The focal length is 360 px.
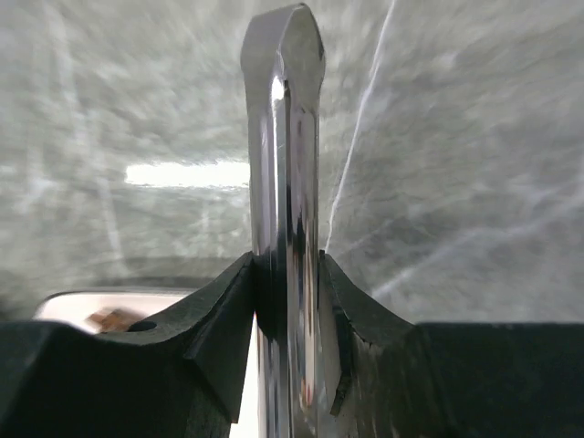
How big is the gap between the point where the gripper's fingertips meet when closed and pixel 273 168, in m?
0.05

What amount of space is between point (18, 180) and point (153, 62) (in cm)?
12.4

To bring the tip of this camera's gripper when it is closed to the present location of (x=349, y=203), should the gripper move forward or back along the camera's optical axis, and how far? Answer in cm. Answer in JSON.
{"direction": "forward", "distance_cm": 5.1}

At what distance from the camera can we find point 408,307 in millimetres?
202

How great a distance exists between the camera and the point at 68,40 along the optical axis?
21.8cm

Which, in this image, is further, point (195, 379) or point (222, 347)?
point (222, 347)

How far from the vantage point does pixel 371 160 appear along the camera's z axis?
0.642ft

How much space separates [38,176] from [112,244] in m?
0.07

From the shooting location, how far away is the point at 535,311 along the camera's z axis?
191 millimetres

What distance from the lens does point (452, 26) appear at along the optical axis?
0.18 m

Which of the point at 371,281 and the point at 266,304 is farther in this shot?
the point at 371,281

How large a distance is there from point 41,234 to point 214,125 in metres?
0.14

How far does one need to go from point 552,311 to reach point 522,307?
0.01 m

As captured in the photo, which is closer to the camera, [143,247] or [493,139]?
[493,139]

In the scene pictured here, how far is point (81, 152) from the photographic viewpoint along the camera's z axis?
22.5cm

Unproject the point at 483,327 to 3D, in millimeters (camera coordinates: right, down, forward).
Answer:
(18, 10, 34)

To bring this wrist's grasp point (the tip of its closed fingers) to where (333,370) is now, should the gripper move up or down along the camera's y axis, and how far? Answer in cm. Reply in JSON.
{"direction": "down", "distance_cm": 1.7}

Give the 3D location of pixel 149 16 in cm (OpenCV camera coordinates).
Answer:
(-8.7, -11.7, 20.7)

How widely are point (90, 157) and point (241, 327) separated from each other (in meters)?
0.17

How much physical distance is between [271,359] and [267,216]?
0.05 meters

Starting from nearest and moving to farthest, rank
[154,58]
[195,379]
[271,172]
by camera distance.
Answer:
1. [195,379]
2. [271,172]
3. [154,58]

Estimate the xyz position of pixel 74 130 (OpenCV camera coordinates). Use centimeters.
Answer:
(-14.2, -5.5, 22.4)

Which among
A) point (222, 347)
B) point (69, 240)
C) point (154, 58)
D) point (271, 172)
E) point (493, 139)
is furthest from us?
point (69, 240)

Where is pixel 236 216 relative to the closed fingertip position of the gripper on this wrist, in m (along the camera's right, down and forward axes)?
(-0.031, -0.019, 0.064)

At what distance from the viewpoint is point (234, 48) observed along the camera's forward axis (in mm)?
201

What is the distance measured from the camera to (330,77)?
0.19m

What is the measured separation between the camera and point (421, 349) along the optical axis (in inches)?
1.33
